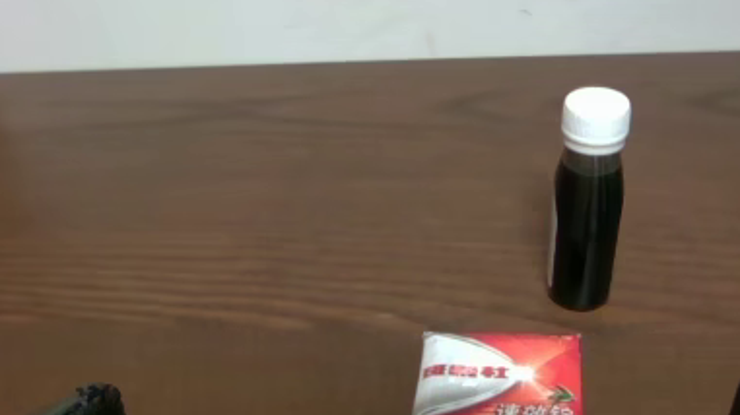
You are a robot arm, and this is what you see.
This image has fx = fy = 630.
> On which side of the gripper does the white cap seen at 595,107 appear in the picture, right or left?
right
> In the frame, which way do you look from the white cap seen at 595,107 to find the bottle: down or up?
down
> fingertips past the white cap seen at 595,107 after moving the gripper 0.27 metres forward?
yes
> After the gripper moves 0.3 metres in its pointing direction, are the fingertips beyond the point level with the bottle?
yes
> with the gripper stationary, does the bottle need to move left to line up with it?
yes
